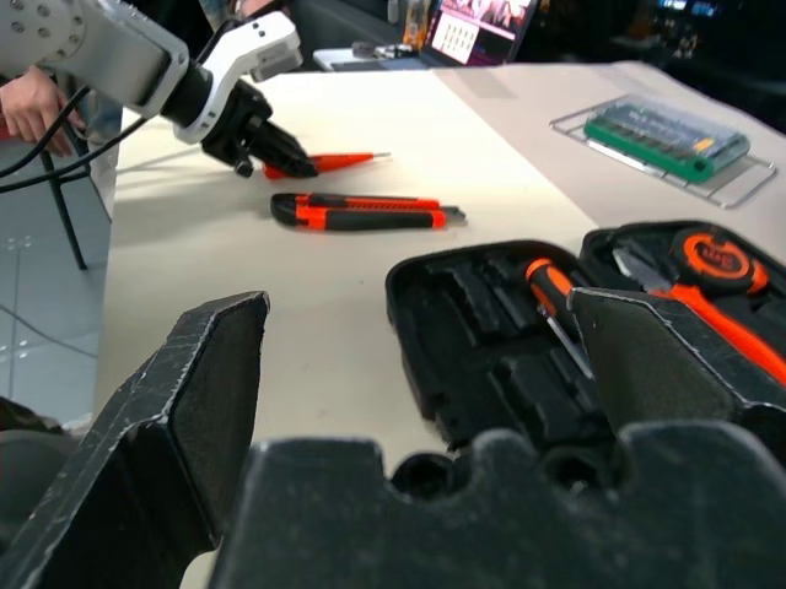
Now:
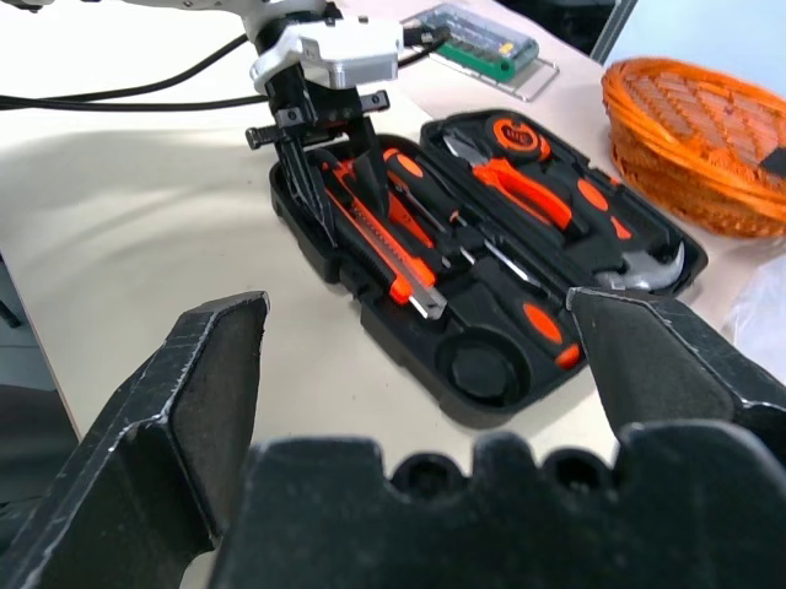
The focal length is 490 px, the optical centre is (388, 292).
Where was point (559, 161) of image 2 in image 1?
[781, 298]
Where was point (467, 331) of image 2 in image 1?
hidden
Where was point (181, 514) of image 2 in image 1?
on the gripper
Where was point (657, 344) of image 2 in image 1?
on the gripper
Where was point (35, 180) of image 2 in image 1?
[152, 259]
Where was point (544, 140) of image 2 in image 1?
[760, 267]
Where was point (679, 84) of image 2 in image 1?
out of view
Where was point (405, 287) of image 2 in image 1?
hidden
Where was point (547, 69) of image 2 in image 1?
[759, 169]
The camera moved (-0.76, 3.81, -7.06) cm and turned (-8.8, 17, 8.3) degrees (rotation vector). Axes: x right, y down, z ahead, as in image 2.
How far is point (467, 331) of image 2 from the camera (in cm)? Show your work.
In image 1: hidden, so can't triangulate
Depth by eye ≈ 29.5 cm
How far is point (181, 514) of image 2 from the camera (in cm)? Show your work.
In image 1: it moves with the camera, so can't triangulate
Depth by eye ≈ 6.4 cm
